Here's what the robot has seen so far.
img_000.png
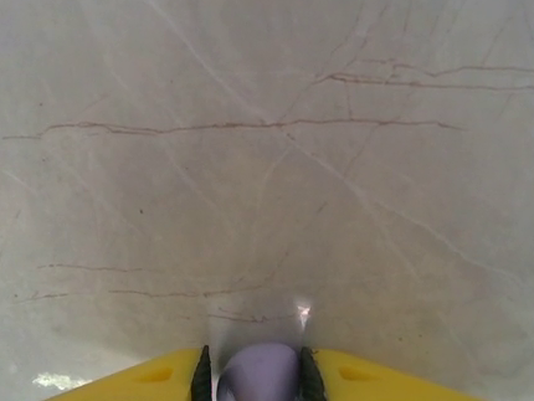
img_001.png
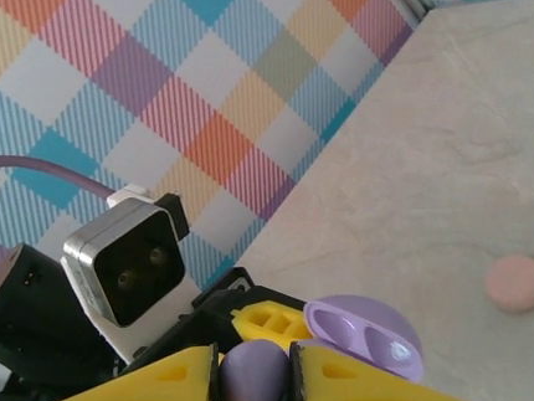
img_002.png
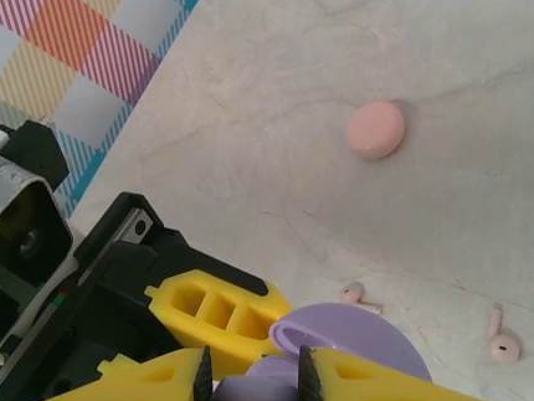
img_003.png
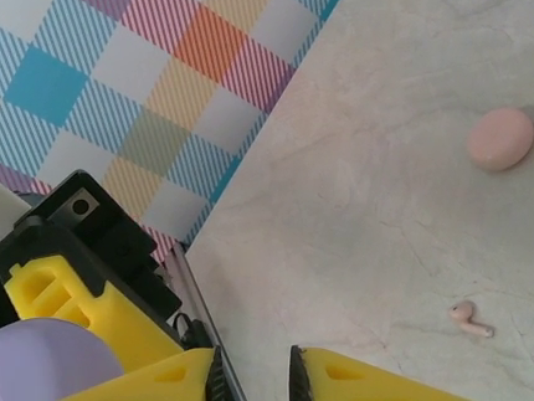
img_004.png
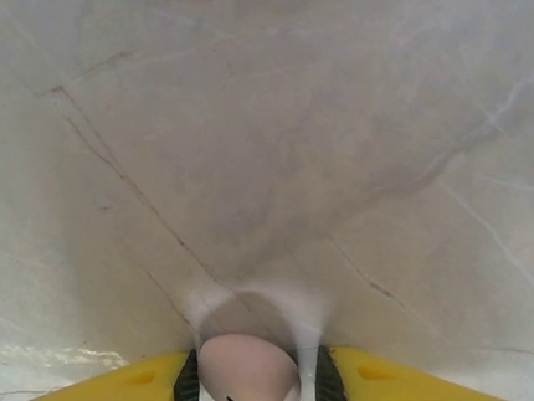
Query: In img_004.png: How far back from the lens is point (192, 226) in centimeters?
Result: 7.7 centimeters
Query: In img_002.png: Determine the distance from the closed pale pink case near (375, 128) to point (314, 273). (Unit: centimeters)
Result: 12.6 centimeters
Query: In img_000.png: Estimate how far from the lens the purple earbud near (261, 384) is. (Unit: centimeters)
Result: 8.6 centimeters
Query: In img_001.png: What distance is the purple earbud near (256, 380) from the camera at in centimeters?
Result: 7.8 centimeters
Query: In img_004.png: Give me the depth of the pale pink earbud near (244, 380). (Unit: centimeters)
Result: 8.4 centimeters
